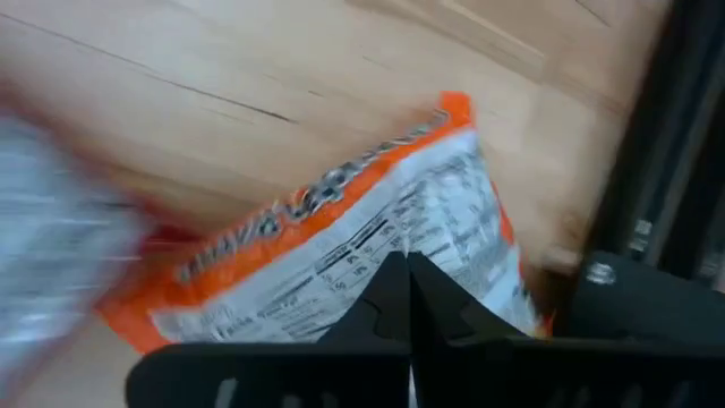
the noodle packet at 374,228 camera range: 14 cm
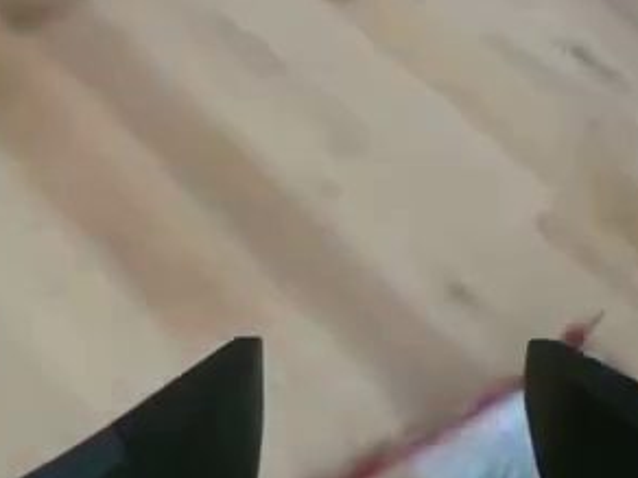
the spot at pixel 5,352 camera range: 27 cm
